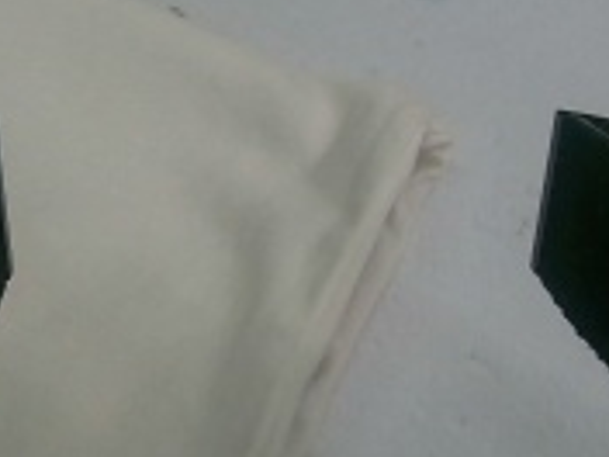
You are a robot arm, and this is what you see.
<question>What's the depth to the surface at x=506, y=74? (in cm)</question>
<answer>24.3</answer>
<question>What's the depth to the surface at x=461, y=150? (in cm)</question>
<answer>21.9</answer>
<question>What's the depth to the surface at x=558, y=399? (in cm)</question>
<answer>17.0</answer>
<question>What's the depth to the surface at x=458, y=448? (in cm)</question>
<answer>16.1</answer>
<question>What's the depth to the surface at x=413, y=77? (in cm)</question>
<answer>24.0</answer>
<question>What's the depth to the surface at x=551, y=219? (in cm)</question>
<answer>10.8</answer>
